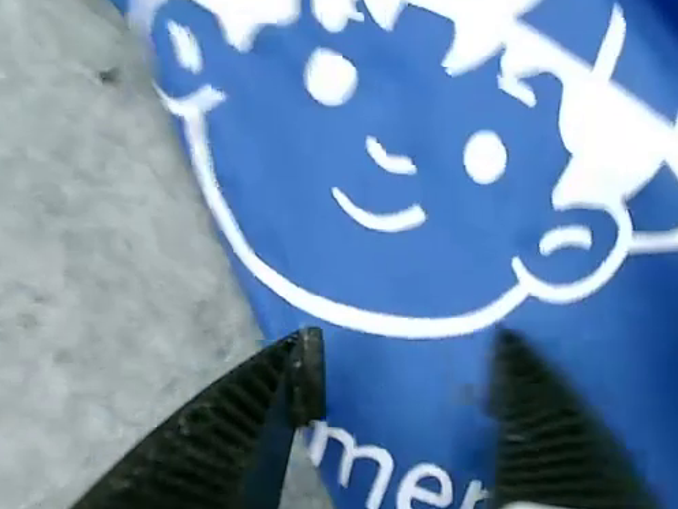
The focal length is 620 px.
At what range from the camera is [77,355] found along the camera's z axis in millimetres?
151

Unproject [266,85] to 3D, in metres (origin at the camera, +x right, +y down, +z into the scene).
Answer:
(-0.018, -0.042, 0.153)

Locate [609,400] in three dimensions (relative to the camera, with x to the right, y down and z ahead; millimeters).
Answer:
(58, 31, 134)

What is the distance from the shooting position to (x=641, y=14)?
145mm

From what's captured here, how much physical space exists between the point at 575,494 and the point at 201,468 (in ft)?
0.171

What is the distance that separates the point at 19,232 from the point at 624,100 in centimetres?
15.0

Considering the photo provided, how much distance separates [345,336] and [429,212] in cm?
3.4

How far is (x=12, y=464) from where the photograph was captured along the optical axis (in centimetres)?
14.8

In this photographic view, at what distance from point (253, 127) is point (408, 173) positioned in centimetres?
4.0

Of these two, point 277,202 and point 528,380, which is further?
point 277,202

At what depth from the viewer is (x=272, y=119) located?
150 mm

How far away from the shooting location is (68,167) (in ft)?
0.520

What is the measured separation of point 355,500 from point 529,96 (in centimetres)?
10.1

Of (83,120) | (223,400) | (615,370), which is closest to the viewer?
(223,400)

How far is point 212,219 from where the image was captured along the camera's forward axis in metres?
0.156

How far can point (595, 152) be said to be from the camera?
0.142m

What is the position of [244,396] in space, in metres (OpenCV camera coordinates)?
(-0.016, 0.024, 0.106)

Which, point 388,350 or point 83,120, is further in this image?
point 83,120

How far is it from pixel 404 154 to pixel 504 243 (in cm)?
3.1

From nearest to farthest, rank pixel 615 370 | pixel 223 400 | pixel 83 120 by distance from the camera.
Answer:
pixel 223 400
pixel 615 370
pixel 83 120

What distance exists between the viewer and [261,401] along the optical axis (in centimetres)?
10.6

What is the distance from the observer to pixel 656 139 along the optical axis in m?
0.141

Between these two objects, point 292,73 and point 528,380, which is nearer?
point 528,380
